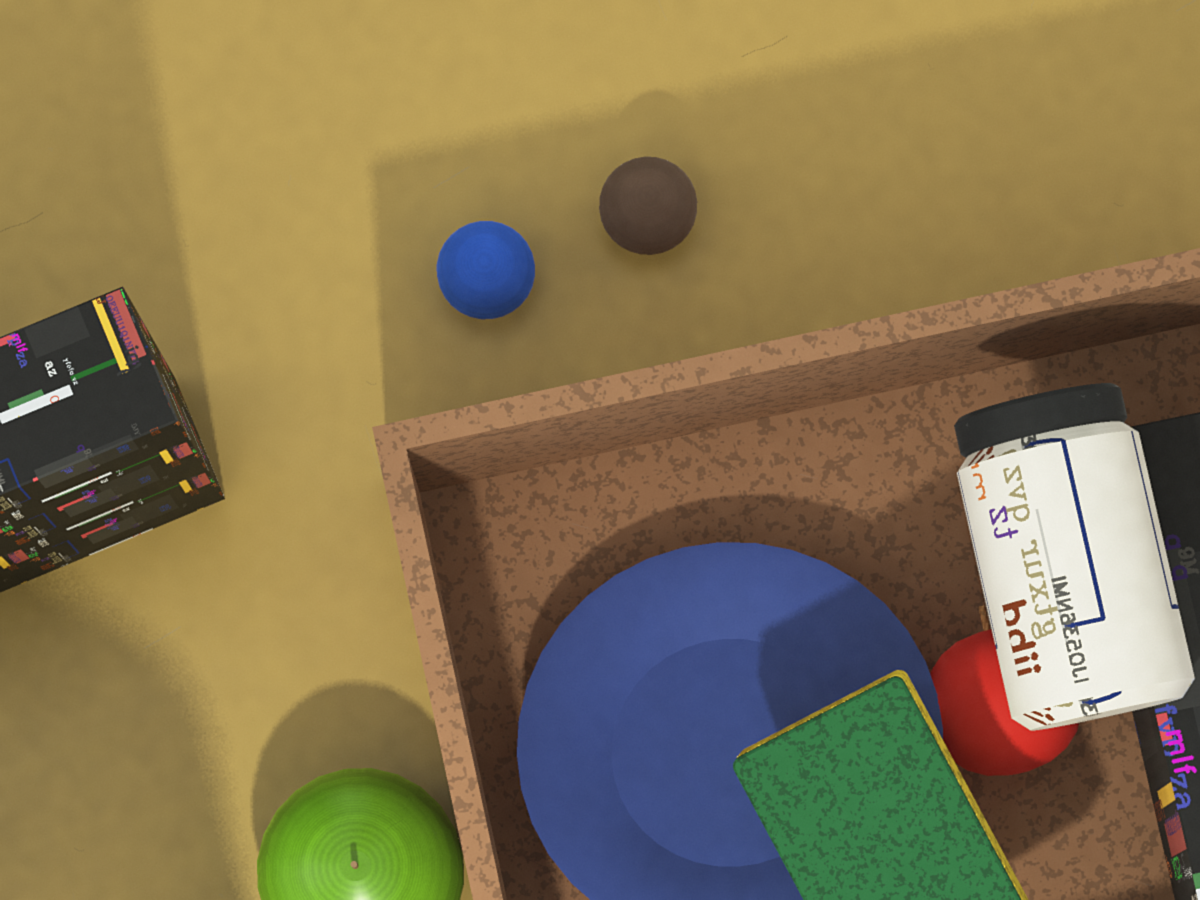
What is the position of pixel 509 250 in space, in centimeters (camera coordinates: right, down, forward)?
(-3.6, -8.0, 185.4)

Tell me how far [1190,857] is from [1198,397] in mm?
204

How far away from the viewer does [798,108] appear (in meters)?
1.900

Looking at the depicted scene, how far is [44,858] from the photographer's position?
1855mm

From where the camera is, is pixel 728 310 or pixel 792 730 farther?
pixel 728 310

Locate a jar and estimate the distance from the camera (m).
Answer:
[1071,557], 1.734 m

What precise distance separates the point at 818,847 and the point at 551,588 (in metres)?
0.177

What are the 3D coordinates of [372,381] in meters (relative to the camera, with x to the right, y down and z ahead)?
(-0.092, -0.028, 1.884)

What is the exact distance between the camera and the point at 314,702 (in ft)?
6.115

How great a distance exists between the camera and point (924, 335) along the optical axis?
1764 mm

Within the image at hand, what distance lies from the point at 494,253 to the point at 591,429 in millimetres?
91

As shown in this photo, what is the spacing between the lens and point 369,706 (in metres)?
1.863

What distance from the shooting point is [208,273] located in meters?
1.891

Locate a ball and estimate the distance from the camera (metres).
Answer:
(485, 270), 1.850 metres

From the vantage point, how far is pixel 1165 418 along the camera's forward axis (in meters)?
1.877

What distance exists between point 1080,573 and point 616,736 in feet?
0.688

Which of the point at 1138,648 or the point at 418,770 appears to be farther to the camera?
the point at 418,770

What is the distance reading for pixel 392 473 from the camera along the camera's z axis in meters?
1.756
